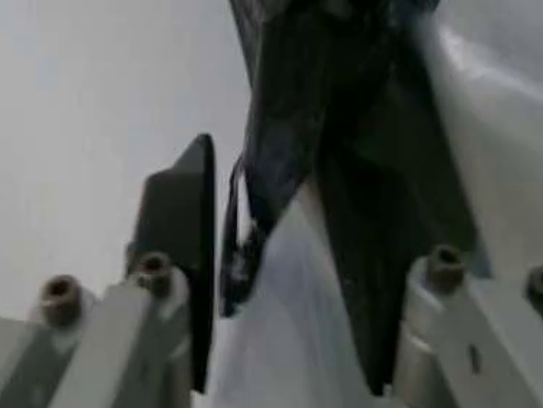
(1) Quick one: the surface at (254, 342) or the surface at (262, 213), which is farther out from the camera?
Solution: The surface at (254, 342).
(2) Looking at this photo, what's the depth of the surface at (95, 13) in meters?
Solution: 0.190 meters.
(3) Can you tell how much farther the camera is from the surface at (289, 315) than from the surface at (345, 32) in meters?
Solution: 0.073 meters.
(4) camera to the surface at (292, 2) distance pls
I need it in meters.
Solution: 0.108 meters.
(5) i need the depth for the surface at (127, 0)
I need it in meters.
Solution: 0.182 meters.
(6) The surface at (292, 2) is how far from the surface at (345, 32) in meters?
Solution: 0.014 meters.
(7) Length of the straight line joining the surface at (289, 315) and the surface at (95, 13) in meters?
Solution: 0.125 meters.
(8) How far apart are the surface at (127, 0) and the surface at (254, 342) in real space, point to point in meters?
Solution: 0.121 meters.
